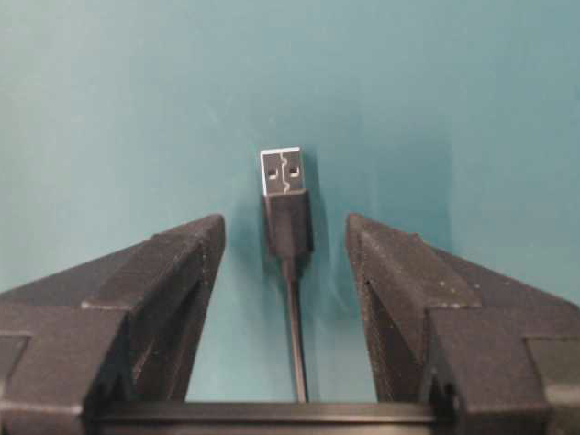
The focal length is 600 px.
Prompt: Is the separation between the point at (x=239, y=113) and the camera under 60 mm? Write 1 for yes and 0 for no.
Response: 0

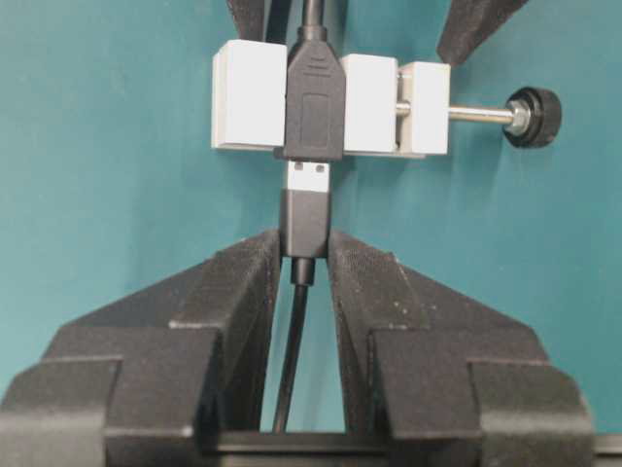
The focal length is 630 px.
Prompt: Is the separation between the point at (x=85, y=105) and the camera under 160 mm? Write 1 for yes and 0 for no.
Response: 1

